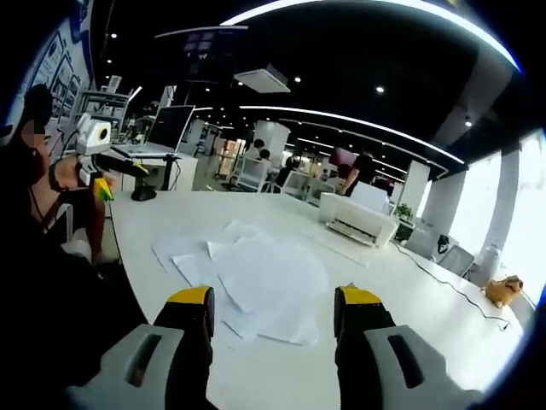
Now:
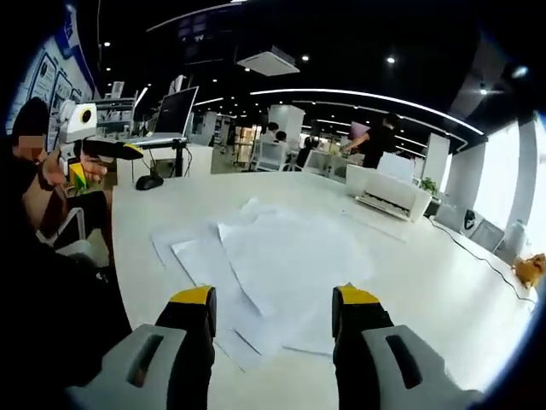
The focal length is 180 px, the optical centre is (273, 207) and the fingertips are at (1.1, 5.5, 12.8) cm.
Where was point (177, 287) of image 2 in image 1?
[179, 290]
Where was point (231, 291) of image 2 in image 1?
[220, 296]
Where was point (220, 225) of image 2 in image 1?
[209, 242]
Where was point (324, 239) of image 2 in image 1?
[294, 260]
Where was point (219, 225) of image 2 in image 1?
[208, 242]
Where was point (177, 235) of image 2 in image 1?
[173, 248]
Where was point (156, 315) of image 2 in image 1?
[154, 316]
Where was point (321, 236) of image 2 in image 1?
[291, 257]
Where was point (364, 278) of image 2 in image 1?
[327, 296]
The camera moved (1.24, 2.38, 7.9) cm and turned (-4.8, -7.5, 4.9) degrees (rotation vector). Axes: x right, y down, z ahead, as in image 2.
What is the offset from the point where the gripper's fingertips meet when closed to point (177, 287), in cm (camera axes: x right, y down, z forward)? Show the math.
Match in image 1: (179, 290)
Lens distortion: significant, but it mostly cancels in the depth
Without the rotation = (179, 290) rotated by (4.8, 7.5, -4.9) degrees = (216, 275)
Shift in x = 216 - 177 = 39 px
Pixels from centre = 216 - 273 = -57 px
Depth = (focal length × move right - pixels from centre × move ahead) / shift = (180 × 1.24 - (-57) × 7.9) / 39 = (223.2 - (-450.3)) / 39 = 673.5 / 39 = 17.3 cm
Right of the camera ≈ -11.1 cm
Down from the camera ≈ 9.3 cm
From the fingertips = (right, down, depth) - fingertips = (-11.1, 9.3, 17.3) - (1.1, 5.5, 12.8) = (-12.2, 3.8, 4.5) cm
Would closing now pinch that exact spot? no
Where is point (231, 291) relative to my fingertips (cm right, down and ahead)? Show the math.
Match in image 1: (220, 296)
Lens distortion: too large to triangulate
Estimated depth ≈ 19.5 cm
Right of the camera ≈ -5.0 cm
Down from the camera ≈ 10.1 cm
From the fingertips = (right, down, depth) - fingertips = (-5.0, 10.1, 19.5) - (1.1, 5.5, 12.8) = (-6.1, 4.6, 6.7) cm
Would closing now pinch that exact spot? no
